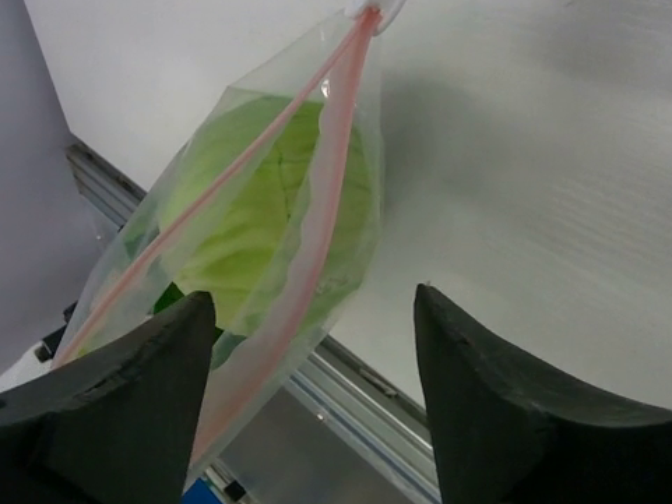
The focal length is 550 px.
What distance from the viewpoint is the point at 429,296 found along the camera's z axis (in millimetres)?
132

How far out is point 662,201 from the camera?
0.188 metres

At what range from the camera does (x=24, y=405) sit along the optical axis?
74 mm

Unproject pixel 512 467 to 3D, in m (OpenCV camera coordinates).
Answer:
(0.022, 0.027, 0.071)

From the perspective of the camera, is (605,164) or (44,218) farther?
(44,218)

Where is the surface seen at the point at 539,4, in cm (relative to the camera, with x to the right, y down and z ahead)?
(7.0, -8.4, 18.4)

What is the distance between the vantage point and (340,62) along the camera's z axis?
0.155 m

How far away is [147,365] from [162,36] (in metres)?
0.342

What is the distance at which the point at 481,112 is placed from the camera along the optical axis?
0.224m

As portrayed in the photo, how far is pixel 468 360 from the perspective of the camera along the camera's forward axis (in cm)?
9.3

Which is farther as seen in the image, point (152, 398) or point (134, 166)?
point (134, 166)

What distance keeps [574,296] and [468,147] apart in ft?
0.257

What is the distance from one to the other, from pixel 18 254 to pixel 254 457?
0.414 metres

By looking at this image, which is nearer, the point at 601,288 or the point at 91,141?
the point at 601,288

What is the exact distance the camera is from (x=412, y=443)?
0.410 metres

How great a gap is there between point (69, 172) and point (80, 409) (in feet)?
2.414

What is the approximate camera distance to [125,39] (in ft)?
1.382
